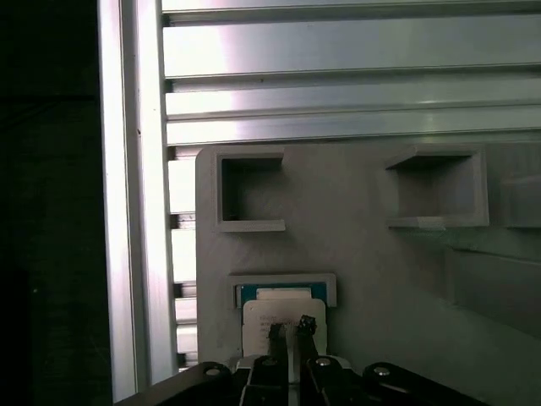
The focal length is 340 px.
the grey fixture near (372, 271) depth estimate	19 cm
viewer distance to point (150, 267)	19 cm
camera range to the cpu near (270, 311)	17 cm
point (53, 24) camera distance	103 cm
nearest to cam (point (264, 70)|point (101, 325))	point (264, 70)
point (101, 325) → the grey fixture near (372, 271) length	105 cm
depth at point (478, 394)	19 cm
